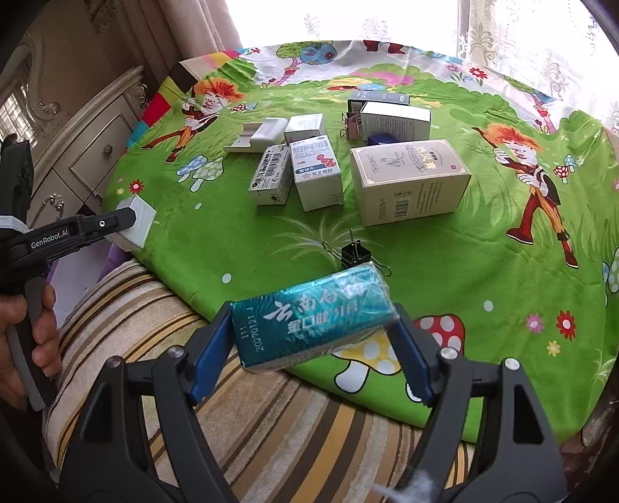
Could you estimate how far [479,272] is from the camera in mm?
164

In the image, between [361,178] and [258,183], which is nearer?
[361,178]

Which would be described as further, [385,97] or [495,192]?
[385,97]

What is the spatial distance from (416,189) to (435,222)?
4.7 cm

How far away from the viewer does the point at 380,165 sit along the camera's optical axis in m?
0.176

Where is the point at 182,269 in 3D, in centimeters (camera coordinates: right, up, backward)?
(-13.4, -2.9, -21.5)

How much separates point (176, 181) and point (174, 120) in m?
0.217

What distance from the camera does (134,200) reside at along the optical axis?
0.593 feet

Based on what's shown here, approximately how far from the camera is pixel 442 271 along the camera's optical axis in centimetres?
17.3

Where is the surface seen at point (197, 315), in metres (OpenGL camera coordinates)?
(-0.108, -0.069, -0.195)

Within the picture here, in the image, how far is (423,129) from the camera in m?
0.228

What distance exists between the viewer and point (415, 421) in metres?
0.112

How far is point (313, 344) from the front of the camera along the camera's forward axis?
8.6 centimetres

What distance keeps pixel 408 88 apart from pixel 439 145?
11.11 inches

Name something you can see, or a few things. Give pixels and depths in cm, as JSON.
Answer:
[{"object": "white plastic holder", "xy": [259, 135], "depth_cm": 28.1}, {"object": "black binder clip", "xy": [356, 254], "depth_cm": 17.2}, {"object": "striped cushion", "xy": [270, 425], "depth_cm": 10.8}, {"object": "teal wrapped box", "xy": [313, 315], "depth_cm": 9.2}, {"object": "cloth", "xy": [425, 251], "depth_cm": 18.6}]

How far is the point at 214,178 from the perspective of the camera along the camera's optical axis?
285 mm

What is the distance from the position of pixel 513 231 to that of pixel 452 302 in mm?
109

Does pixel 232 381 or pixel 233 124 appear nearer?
pixel 232 381
